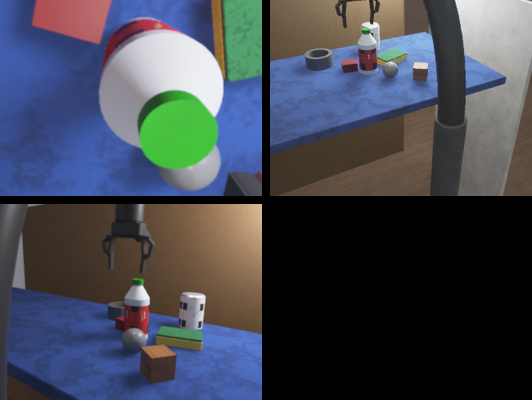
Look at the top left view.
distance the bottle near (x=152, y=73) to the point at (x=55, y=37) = 15 cm
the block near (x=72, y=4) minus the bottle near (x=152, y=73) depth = 8 cm
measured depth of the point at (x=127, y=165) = 30 cm
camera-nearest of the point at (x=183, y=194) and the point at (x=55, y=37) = the point at (x=55, y=37)
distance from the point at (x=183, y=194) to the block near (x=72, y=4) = 23 cm
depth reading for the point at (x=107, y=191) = 31 cm
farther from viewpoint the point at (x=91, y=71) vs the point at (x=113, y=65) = the point at (x=91, y=71)
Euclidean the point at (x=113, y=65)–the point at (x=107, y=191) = 20 cm
